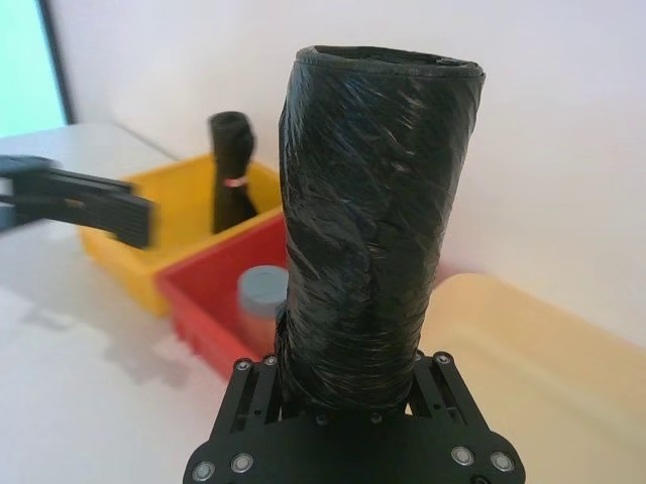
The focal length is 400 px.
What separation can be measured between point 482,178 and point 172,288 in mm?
305

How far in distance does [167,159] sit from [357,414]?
64.8 cm

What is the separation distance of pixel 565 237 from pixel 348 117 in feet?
1.157

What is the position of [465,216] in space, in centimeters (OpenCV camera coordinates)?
(14.5, -2.6, 40.8)

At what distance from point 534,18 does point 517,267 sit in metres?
0.221

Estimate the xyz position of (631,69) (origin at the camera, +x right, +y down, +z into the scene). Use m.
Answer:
(0.219, -0.124, 0.281)

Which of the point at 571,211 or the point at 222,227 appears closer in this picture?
the point at 571,211

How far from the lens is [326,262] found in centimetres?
9.3

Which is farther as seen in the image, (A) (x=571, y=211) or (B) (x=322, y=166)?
(A) (x=571, y=211)

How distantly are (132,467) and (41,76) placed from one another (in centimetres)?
84.3

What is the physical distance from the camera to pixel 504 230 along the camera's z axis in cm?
38.9

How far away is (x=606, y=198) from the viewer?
32.4 centimetres

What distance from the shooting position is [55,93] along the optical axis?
83.0 cm

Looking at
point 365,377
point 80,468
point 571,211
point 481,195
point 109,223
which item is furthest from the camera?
point 481,195

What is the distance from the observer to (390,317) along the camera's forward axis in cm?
9.9

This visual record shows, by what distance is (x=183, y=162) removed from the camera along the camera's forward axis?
536 millimetres

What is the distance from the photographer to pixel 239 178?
467mm

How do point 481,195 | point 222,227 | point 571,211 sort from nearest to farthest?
point 571,211, point 481,195, point 222,227

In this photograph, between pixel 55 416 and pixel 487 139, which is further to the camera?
pixel 487 139

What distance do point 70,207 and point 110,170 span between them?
16.11 inches

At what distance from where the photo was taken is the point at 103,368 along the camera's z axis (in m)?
0.349

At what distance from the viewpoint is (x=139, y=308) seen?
40.4cm

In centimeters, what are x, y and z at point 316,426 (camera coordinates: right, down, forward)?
(-0.2, 5.1, 10.9)
